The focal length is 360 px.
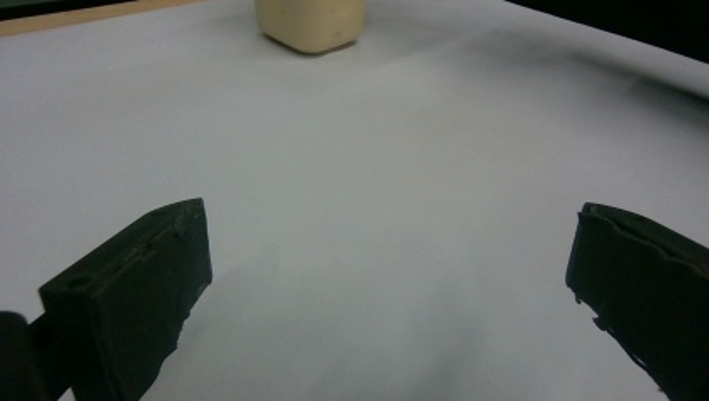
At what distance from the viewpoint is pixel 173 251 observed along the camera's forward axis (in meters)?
0.07

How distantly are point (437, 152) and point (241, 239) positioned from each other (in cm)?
14.1

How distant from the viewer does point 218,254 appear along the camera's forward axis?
171mm

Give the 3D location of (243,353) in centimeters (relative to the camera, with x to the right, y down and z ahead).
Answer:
(-4.3, 5.9, 14.1)

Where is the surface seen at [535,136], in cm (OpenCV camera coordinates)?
(13.9, -5.0, 27.7)

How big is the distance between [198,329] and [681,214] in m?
0.29

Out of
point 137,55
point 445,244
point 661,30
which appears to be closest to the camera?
point 445,244

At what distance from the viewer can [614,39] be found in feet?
1.52

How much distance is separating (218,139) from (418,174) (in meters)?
0.13

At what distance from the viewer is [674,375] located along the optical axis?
6.3 centimetres

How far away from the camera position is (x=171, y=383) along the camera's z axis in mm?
130

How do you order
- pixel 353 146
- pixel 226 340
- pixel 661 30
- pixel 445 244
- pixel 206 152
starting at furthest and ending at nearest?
pixel 661 30 → pixel 353 146 → pixel 206 152 → pixel 445 244 → pixel 226 340

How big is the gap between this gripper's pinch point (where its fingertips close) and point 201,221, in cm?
5.4

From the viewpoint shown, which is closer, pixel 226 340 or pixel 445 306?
pixel 226 340

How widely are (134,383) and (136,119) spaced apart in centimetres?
22.2

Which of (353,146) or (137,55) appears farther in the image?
(137,55)

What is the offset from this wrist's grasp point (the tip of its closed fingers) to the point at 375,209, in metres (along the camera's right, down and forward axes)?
(0.002, -0.003, 0.090)

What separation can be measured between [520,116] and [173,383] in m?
0.29

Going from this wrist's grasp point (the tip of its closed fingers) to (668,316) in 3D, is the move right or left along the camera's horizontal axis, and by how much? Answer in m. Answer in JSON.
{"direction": "right", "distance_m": 0.046}

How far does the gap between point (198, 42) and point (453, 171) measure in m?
0.26

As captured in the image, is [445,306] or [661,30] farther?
[661,30]

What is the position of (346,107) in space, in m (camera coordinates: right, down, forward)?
(-0.006, -0.071, 0.276)

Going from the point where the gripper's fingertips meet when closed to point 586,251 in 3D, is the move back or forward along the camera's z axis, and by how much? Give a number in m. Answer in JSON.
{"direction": "back", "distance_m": 0.034}

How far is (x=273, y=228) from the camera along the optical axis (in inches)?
7.32

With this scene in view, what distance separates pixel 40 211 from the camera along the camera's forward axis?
0.582ft

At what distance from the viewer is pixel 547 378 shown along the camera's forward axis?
5.79 inches

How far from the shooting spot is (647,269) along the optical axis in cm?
6.6
